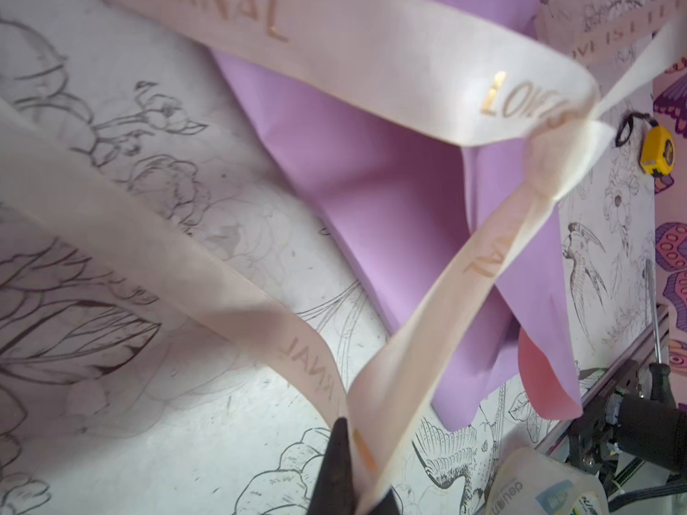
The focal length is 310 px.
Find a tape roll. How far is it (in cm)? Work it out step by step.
Position in the image: (547, 502)
Edge pixels: (488, 495), (605, 495)
Span in the image = 605 - 488 = 117 px
Actual span ≈ 9.4 cm
Depth = focal length * actual span / span in the image = 310 * 9.4 / 117 = 24.9 cm
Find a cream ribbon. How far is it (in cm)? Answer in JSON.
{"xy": [40, 180], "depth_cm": 10.0}
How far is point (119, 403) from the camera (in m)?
0.115
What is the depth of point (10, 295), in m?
0.098
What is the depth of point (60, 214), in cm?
10.3
